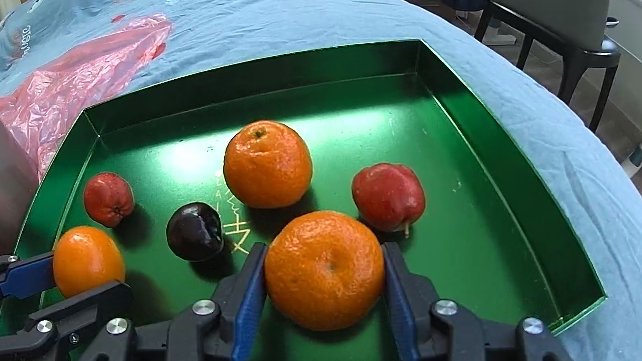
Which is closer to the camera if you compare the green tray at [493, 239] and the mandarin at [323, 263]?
the mandarin

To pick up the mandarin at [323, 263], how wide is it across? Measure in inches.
roughly 1.6 inches

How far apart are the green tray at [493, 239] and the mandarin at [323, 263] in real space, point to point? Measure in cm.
roughly 9.4 centimetres

